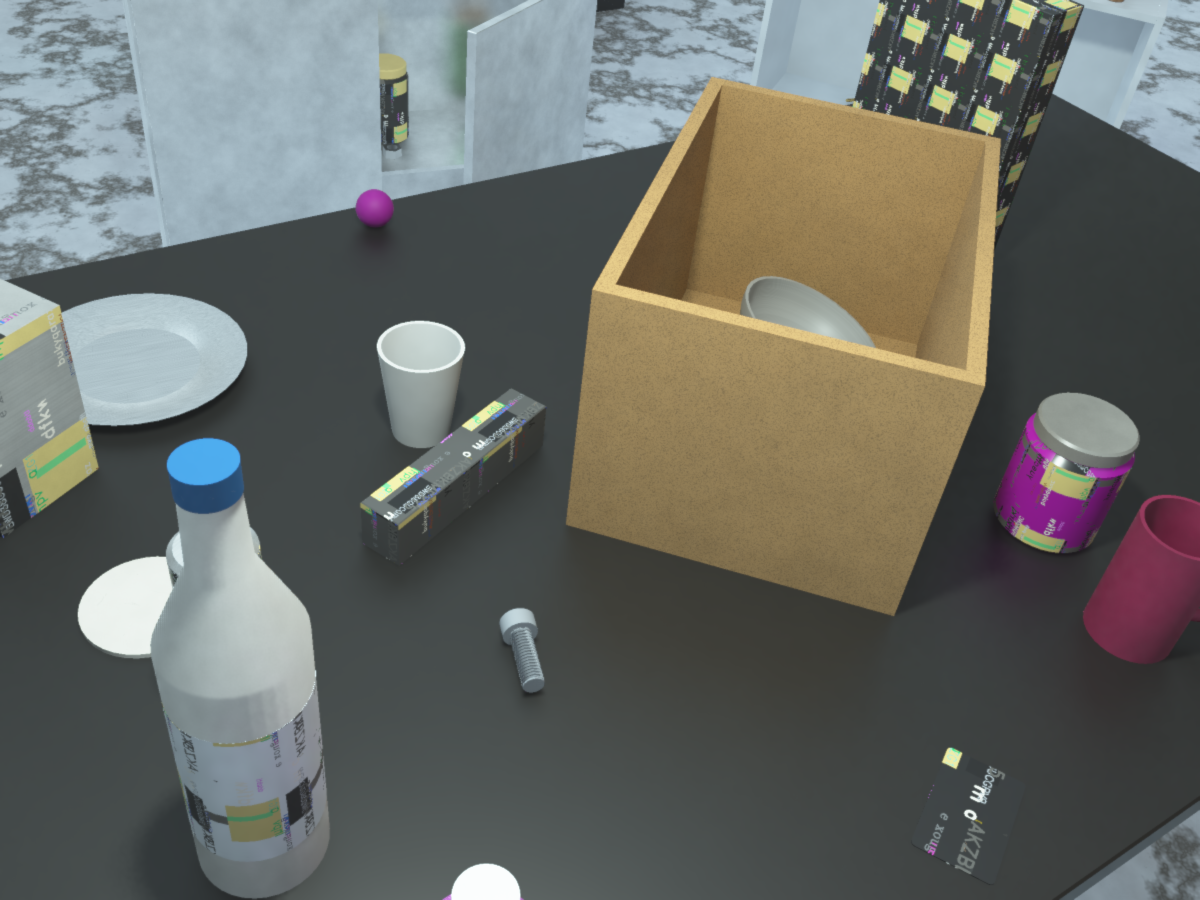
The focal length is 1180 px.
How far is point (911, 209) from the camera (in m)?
1.077
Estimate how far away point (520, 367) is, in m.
1.075
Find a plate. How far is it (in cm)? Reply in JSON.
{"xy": [151, 356], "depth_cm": 102.7}
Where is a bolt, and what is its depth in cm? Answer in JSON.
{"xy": [523, 646], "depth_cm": 80.6}
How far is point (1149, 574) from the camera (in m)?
0.830
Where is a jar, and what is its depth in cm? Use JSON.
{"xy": [1066, 472], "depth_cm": 90.1}
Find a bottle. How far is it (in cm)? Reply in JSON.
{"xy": [239, 690], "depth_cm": 55.3}
